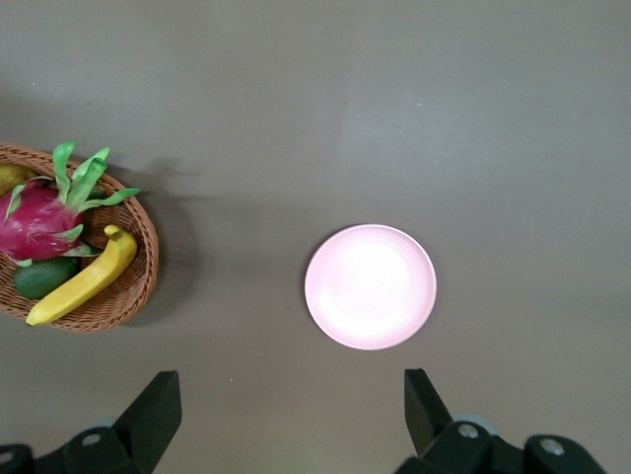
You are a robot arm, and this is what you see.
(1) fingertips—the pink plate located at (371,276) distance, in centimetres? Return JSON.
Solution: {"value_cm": 43.4}
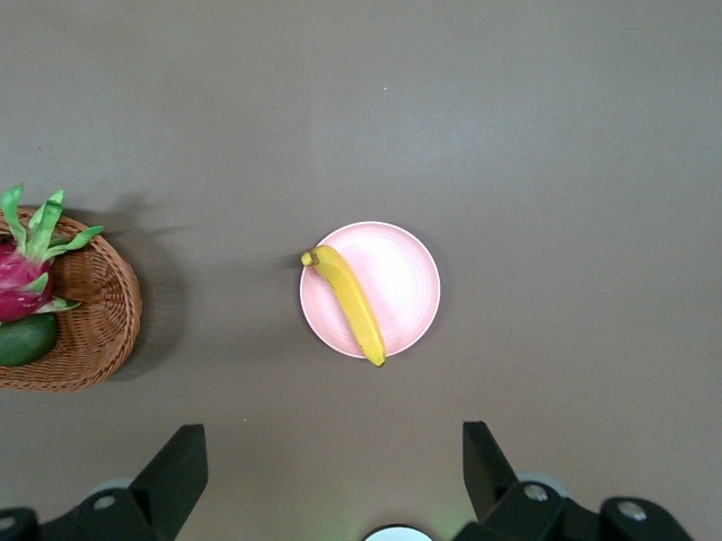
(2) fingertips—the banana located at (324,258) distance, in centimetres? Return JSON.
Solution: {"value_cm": 43.3}
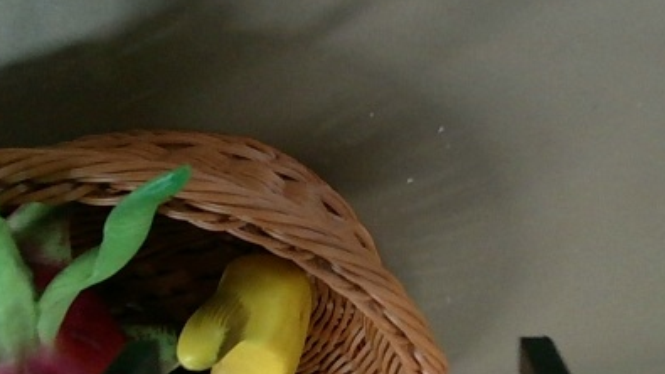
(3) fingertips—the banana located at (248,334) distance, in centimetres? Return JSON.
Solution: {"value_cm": 7.6}
